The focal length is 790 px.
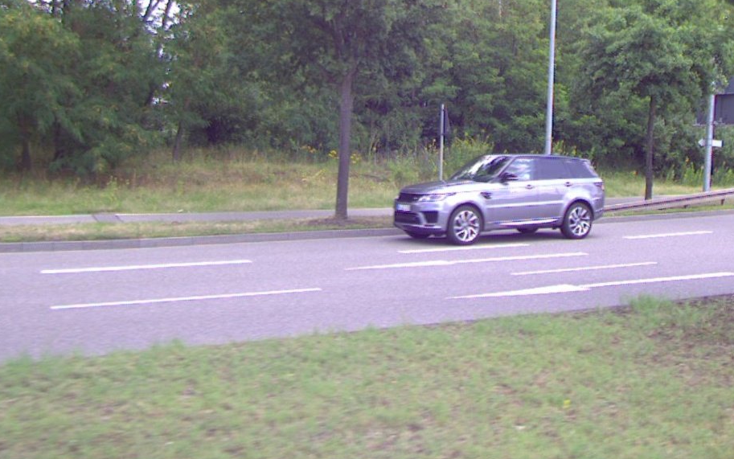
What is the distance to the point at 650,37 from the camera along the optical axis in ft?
70.6

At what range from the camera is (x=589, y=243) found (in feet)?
50.2

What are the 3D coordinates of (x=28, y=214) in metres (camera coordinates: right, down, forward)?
(-7.65, -0.37, 18.52)

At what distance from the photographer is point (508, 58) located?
107 ft

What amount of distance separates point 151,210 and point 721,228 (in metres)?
13.9

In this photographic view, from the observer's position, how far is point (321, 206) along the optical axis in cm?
2197

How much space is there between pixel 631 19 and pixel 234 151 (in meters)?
16.6

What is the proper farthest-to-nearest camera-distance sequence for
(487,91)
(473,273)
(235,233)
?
(487,91)
(235,233)
(473,273)

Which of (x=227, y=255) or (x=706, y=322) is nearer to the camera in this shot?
(x=706, y=322)

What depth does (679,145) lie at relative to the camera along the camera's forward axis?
112 ft

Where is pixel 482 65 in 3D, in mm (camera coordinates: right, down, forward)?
(4832, -6557, 32265)

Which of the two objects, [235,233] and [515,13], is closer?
[235,233]

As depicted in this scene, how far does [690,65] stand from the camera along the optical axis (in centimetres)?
2481

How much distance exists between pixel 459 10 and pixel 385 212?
5427 mm

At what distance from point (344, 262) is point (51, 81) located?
13.4 m

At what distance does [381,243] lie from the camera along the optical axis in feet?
49.5

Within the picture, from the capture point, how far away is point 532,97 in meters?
32.7

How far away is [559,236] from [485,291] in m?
7.33

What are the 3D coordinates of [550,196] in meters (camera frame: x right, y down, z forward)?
(3.85, -0.66, 16.40)

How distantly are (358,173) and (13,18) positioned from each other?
43.4 feet

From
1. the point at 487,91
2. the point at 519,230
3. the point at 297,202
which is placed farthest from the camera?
the point at 487,91

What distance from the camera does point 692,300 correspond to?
8.02 meters

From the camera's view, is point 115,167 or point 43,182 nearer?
point 43,182
